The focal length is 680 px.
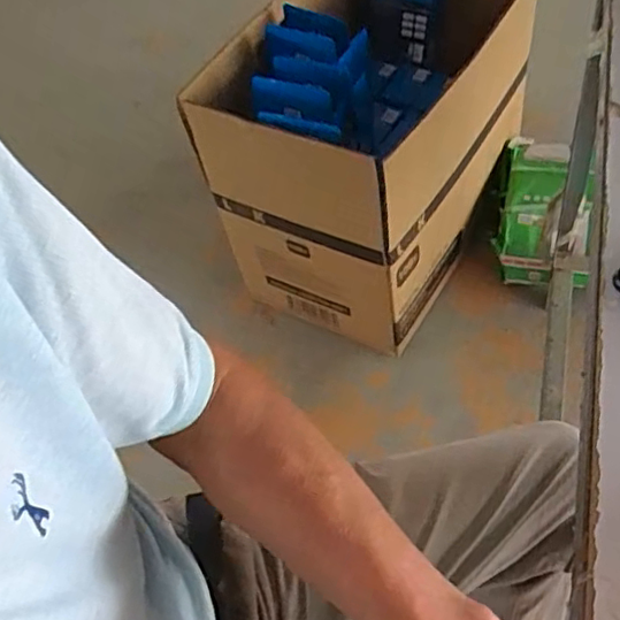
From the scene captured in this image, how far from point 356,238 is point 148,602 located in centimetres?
85.6

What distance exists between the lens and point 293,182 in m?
1.167

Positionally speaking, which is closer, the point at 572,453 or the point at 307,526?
the point at 307,526

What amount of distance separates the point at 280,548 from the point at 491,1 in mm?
1345

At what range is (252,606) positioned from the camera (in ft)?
1.572

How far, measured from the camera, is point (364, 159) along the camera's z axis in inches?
40.58

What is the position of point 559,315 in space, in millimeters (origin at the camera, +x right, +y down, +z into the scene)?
(479, 11, 1257)

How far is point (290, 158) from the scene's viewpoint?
1.131 metres

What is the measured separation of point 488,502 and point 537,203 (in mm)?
972

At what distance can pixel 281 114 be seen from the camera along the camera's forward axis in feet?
3.702

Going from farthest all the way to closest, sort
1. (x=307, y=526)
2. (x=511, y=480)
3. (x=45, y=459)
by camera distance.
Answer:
(x=511, y=480)
(x=307, y=526)
(x=45, y=459)

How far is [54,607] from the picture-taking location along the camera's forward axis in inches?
11.67

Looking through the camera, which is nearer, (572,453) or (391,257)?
(572,453)

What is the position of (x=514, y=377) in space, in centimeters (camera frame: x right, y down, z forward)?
(44.0, 14.6, 140.5)

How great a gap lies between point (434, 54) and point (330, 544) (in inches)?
54.08

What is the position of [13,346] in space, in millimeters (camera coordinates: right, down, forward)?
(-115, 15, 278)

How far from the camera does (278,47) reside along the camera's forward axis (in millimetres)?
1300

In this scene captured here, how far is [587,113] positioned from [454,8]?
1.729ft

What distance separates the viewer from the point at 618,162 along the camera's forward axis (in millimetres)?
582

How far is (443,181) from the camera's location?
127.9cm

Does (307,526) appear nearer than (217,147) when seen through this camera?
Yes

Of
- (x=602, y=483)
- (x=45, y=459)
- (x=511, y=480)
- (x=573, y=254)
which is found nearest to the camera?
(x=45, y=459)

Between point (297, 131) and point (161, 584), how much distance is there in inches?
32.61
